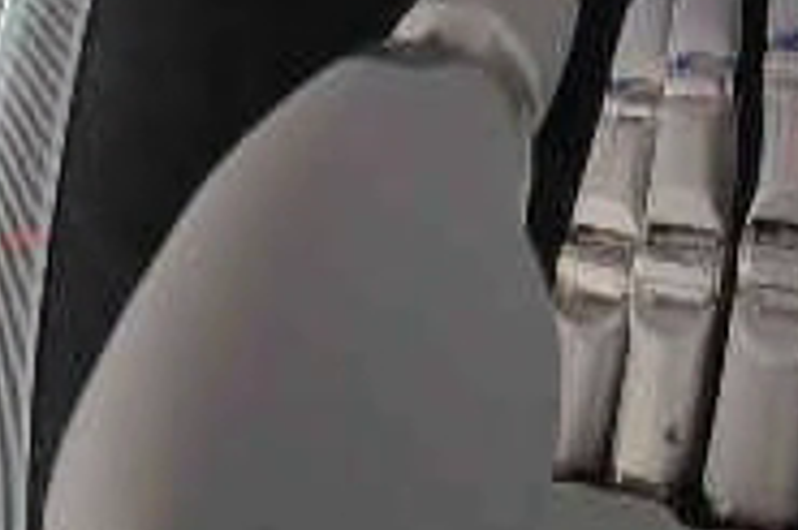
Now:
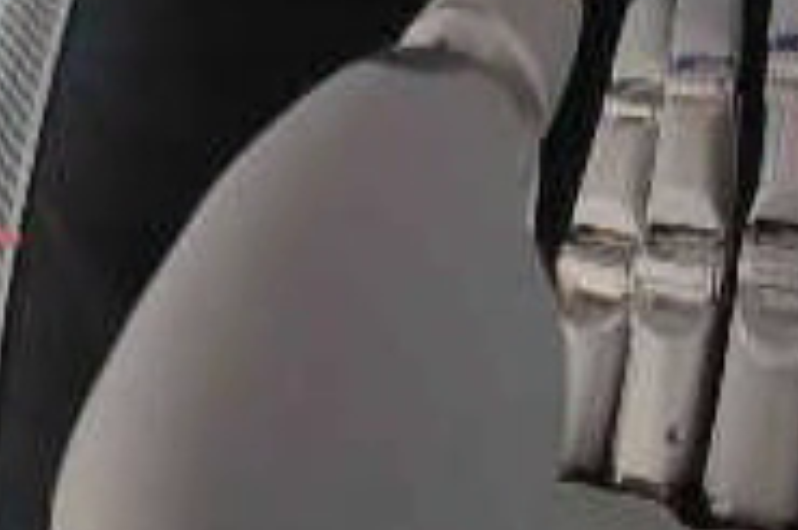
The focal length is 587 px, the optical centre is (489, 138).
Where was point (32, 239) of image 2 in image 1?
[63, 240]
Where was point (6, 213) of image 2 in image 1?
[36, 216]
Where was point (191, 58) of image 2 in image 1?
[211, 49]
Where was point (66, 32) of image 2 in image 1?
[85, 36]
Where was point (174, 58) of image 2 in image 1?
[194, 50]
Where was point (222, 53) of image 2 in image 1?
[241, 41]
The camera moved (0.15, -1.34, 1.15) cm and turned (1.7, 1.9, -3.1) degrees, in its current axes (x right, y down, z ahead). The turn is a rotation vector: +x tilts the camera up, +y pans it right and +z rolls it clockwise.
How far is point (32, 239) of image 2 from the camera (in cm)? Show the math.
Same point in image 1: (63, 240)
Lens distortion: too large to triangulate
Depth by eye ≈ 105.6 cm
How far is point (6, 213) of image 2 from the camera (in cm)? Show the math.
Same point in image 1: (36, 216)
Lens distortion: too large to triangulate
Depth by eye ≈ 104.2 cm
